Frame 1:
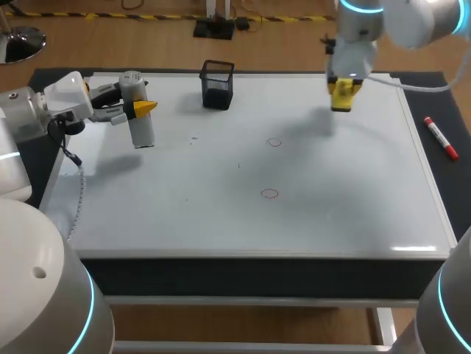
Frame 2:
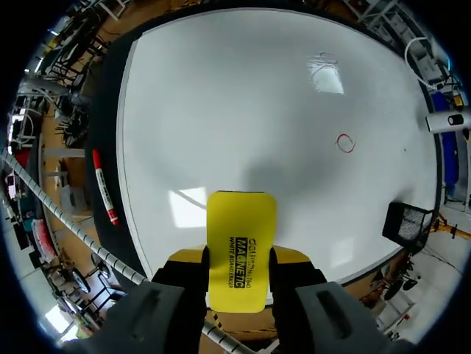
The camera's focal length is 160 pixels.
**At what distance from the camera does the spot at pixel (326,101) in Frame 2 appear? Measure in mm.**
183

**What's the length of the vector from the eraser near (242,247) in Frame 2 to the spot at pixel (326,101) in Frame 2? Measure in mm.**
224

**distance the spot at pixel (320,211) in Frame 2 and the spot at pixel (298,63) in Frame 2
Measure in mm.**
228

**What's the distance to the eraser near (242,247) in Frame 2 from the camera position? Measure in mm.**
106

